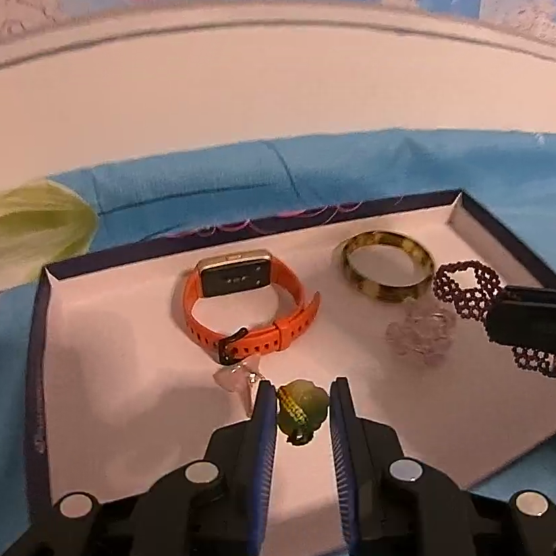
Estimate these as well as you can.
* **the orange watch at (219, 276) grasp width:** 7cm.
